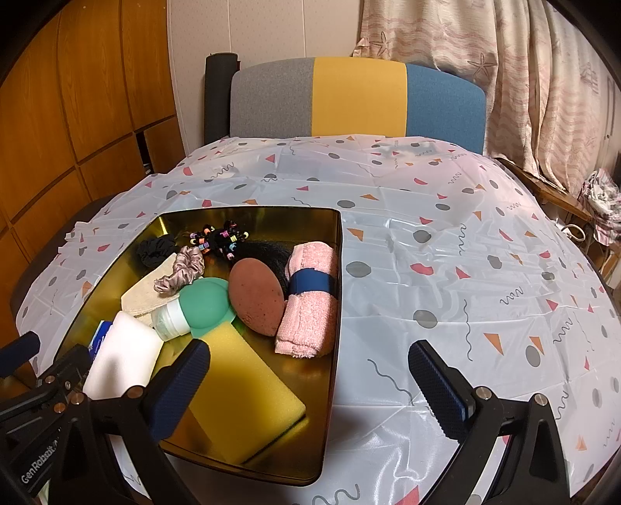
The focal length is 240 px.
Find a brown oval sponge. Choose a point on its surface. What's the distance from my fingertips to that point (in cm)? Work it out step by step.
Where the fingertips would meet: at (310, 337), depth ≈ 12.9 cm
Brown oval sponge: at (255, 291), depth ≈ 19.6 cm
Ahead = object depth − fingertip depth = 19.6 − 12.9 = 6.7 cm
Right of the fingertips ≈ -4.5 cm
Down from the fingertips ≈ -1.9 cm
Total distance = √(ahead² + right² + down²) = √(6.7² + (-4.5)² + (-1.9)²) = 8.3 cm
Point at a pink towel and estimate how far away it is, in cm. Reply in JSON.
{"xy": [307, 330], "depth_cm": 18.1}
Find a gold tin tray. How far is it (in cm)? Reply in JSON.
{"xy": [294, 460], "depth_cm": 13.8}
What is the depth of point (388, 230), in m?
0.344
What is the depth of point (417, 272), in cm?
28.1
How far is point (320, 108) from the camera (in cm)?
79.5
